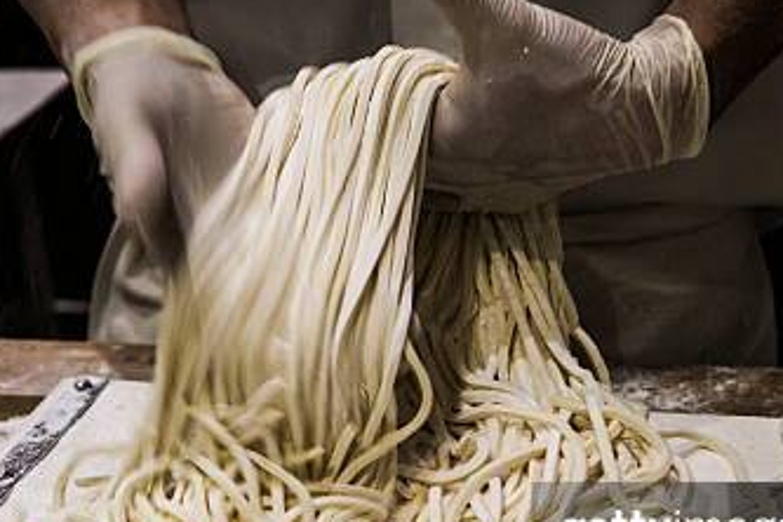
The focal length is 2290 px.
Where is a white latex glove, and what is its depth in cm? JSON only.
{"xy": [161, 128], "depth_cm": 132.7}
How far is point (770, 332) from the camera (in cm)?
154.2
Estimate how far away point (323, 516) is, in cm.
131.6
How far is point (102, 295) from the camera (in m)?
1.567
